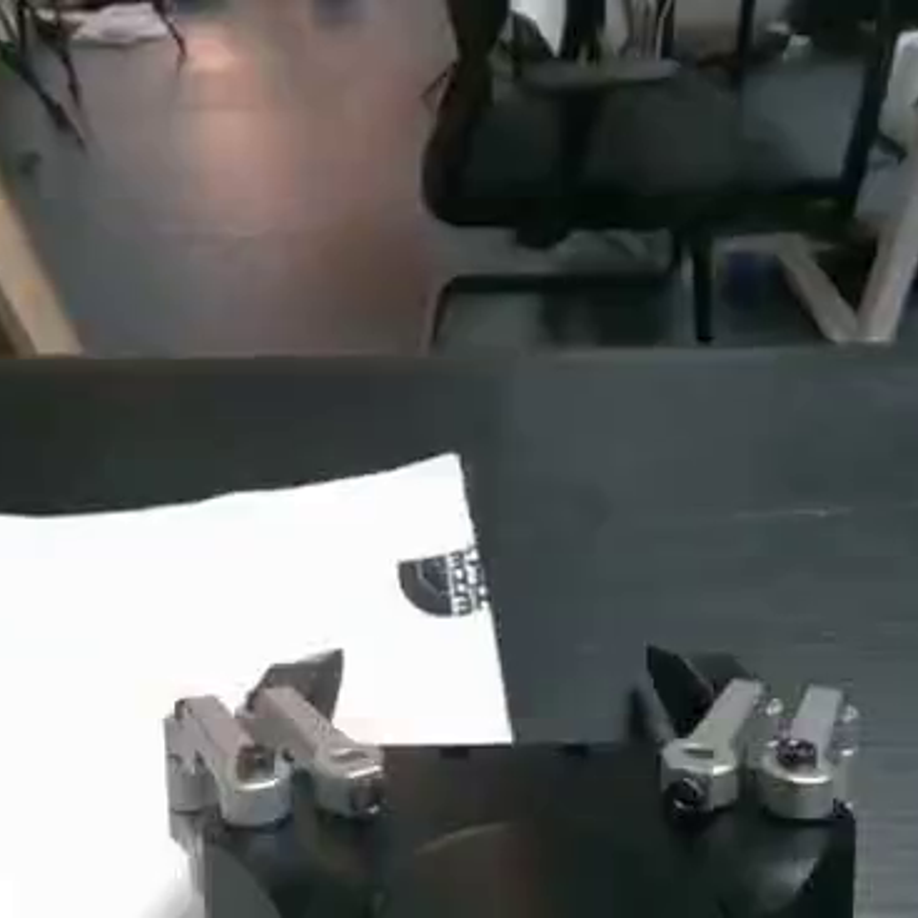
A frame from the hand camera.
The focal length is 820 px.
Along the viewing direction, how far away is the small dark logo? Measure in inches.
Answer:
It's 10.2 inches away.
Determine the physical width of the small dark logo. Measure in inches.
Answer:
Approximately 1.0 inches.
